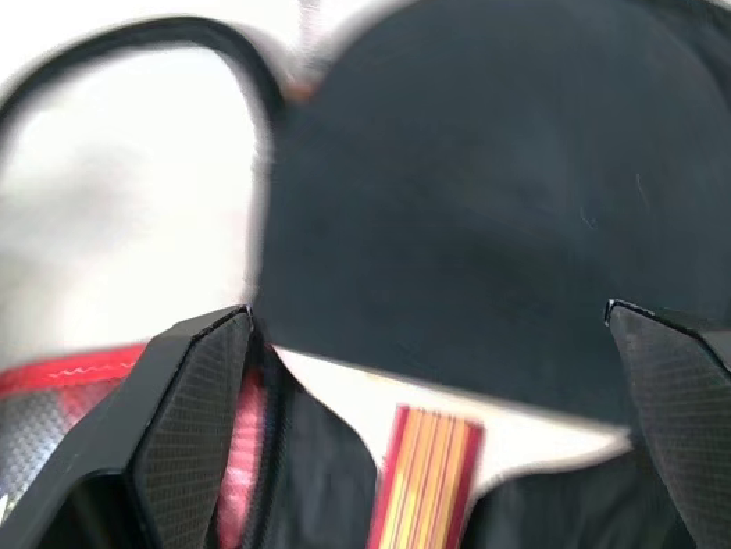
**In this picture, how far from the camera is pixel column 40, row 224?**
25 cm.

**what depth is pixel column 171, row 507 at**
7 cm.

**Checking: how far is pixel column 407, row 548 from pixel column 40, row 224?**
21 cm.

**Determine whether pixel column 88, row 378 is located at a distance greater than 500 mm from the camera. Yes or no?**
No.

